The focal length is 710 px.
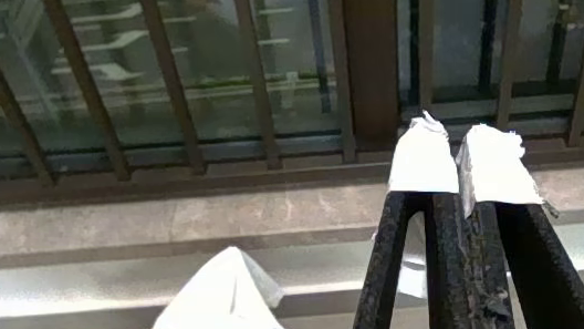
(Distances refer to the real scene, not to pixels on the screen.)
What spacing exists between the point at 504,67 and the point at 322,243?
463 millimetres

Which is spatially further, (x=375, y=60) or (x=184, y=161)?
(x=184, y=161)

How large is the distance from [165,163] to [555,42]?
701 millimetres

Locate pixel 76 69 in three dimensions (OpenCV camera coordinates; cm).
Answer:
(-31.9, -14.5, 114.9)

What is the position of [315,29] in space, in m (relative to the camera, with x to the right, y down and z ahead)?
(0.042, -0.210, 1.120)

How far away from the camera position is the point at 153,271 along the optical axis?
1.39 metres

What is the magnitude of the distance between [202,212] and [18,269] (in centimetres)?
36.4

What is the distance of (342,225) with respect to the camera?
48.75 inches

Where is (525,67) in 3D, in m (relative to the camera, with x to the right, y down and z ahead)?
(0.385, -0.160, 1.129)

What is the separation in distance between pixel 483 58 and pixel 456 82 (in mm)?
63

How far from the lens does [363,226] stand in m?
1.22

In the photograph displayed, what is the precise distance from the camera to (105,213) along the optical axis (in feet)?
4.36

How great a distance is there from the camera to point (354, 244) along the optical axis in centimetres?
131.4

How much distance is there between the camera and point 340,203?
4.158 ft

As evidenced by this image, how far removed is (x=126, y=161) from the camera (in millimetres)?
1298

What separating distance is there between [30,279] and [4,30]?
0.50 m

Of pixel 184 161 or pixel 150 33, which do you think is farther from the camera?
pixel 184 161

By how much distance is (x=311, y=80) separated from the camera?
1.20 meters

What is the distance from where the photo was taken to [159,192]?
1310mm

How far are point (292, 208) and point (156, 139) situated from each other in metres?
0.27
